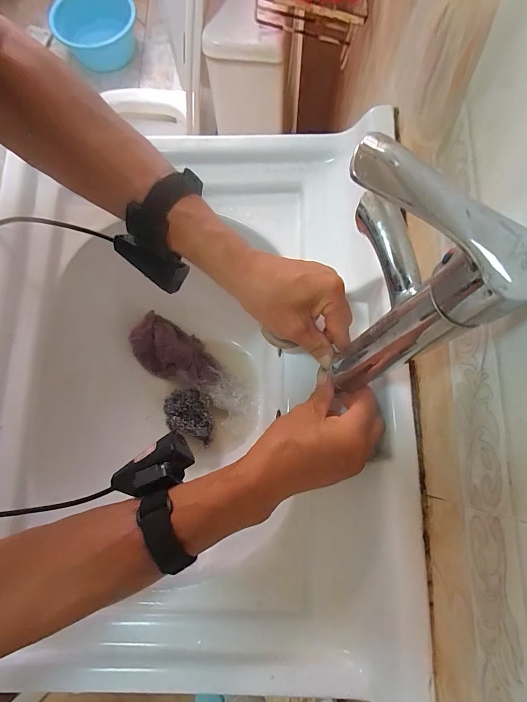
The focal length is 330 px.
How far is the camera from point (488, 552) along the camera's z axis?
0.188 m

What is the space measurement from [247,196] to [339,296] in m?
0.235

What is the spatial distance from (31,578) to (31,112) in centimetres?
34.2

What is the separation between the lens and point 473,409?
0.719ft

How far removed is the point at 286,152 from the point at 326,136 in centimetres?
5.2

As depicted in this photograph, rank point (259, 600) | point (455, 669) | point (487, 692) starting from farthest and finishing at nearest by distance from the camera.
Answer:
point (259, 600) → point (455, 669) → point (487, 692)

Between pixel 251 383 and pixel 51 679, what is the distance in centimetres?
39.3

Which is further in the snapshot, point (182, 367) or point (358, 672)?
point (182, 367)

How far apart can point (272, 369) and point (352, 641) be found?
354 mm

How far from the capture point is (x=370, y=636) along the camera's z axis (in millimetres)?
263

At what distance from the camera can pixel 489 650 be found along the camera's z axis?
0.177 meters

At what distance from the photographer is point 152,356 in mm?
504

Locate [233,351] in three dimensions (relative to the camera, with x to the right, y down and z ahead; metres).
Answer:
(-0.045, 0.009, 0.534)

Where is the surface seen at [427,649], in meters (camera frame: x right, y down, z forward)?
(0.138, 0.252, 0.239)

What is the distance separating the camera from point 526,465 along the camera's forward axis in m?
0.166

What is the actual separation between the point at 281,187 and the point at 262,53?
0.268m

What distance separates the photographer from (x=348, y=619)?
27.9 cm

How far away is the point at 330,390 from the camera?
32.3 cm

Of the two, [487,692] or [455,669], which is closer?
[487,692]

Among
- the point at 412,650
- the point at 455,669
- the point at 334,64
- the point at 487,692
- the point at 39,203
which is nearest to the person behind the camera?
the point at 487,692

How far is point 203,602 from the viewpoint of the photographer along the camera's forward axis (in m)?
0.306

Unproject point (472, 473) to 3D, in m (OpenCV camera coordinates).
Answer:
(0.143, 0.086, 0.209)

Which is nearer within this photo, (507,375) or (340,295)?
(507,375)
